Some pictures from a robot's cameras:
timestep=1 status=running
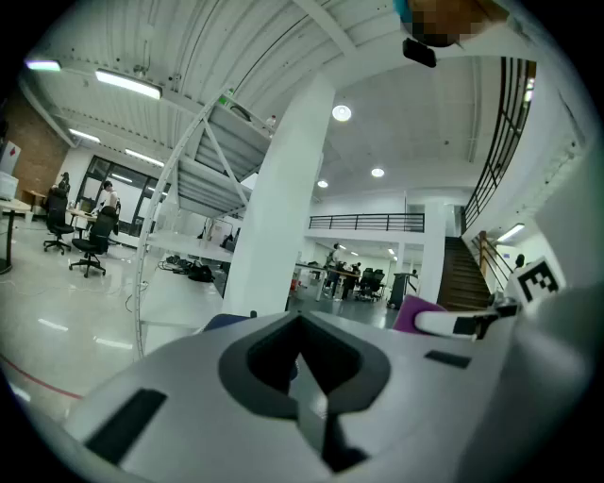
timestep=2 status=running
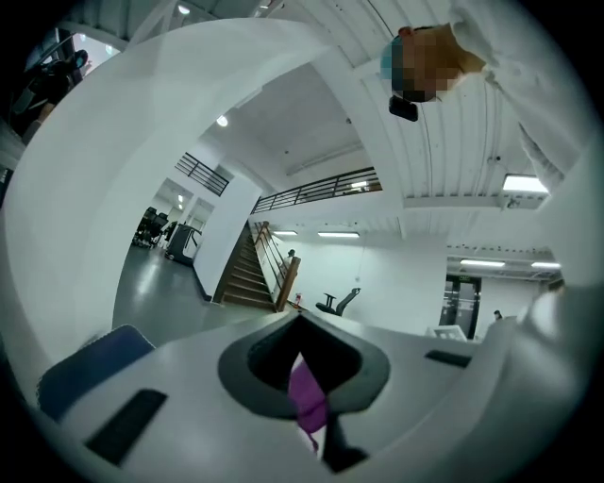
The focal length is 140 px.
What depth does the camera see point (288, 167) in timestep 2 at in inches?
Roughly 223.6 in from the viewpoint.
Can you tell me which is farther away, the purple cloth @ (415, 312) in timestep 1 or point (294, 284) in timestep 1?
Point (294, 284) in timestep 1 is the more distant one.
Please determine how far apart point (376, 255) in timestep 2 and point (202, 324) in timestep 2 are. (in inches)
roughly 136.8 in
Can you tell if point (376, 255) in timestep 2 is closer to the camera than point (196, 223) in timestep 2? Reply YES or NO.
YES
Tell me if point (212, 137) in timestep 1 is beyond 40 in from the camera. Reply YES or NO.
NO
